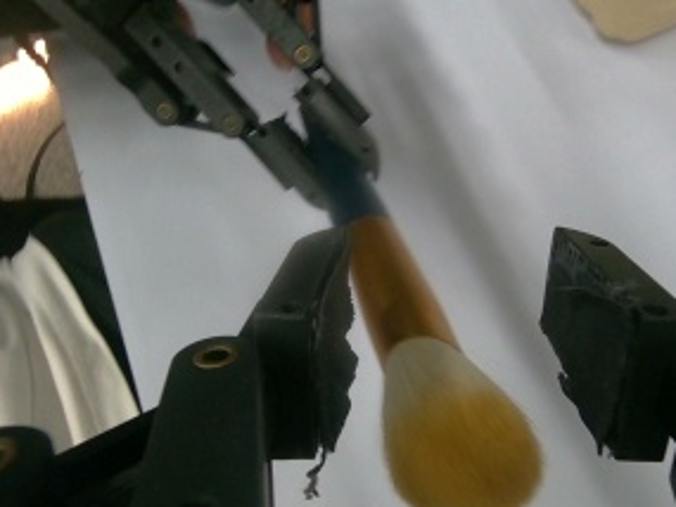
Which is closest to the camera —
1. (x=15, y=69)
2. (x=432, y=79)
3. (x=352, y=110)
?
(x=352, y=110)

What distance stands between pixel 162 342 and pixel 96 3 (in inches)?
7.49

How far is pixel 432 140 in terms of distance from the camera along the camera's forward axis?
0.986 feet

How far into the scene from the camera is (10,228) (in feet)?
1.306

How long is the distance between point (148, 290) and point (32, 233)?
12.2 cm

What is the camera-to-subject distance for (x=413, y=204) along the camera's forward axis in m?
0.292

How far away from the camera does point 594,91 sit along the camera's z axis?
0.936 ft

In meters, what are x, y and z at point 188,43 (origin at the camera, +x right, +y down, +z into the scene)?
(-0.048, -0.068, 0.172)

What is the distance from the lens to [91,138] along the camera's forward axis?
358mm

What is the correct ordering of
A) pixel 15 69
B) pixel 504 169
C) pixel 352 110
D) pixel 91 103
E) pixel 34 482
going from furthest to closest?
pixel 15 69, pixel 91 103, pixel 504 169, pixel 352 110, pixel 34 482

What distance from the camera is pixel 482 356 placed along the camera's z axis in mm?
261

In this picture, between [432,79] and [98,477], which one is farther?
[432,79]

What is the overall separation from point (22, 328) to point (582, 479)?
1.040 ft

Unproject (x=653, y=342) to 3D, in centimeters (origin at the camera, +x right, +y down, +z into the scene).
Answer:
(4.3, 1.2, 6.6)

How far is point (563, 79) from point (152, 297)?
27.4 centimetres

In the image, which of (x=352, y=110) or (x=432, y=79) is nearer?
(x=352, y=110)

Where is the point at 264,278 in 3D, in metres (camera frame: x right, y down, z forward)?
(-0.041, 0.014, 0.302)

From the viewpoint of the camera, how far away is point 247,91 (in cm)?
34.0

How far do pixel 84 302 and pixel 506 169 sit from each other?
269 mm

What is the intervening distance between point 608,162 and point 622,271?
0.750 ft

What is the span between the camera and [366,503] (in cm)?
25.6

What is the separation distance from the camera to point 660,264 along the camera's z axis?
0.251 meters

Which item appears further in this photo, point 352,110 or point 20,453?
point 352,110
